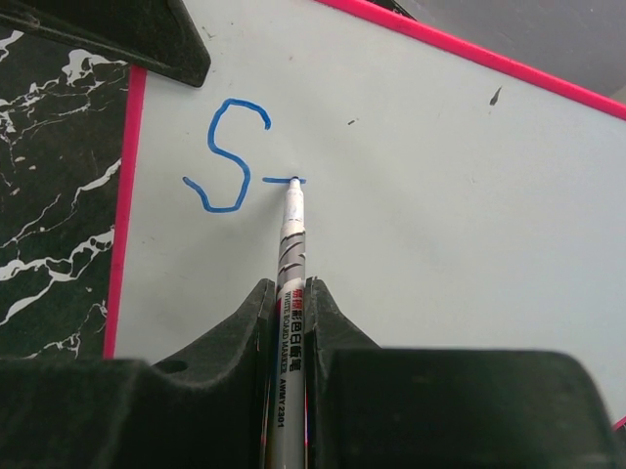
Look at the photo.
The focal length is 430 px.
Operator: please estimate depth for the point at (84,294)
Give it in centimeters. Answer in JSON.
Robot: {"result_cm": 32.9}
Operator: So how far away from us is the point at (318,296) in this picture? Give it in centimeters. Answer in JSON.
Robot: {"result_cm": 12.1}
Operator: From this vantage point, how far off is the point at (598,171)? Give it in centimeters. Answer in JSON.
Robot: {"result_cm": 21.1}
Operator: Could you estimate how far the point at (43,346) is from the camera? Give it in centimeters. Answer in JSON.
Robot: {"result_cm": 31.0}
Operator: In the actual world, the point at (137,157) is how far from the point at (318,296)? Give it in centimeters. Answer in JSON.
Robot: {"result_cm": 10.5}
Operator: Give the depth of the point at (137,157) relative to the camera. Give it in centimeters. Answer in JSON.
Robot: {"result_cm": 17.6}
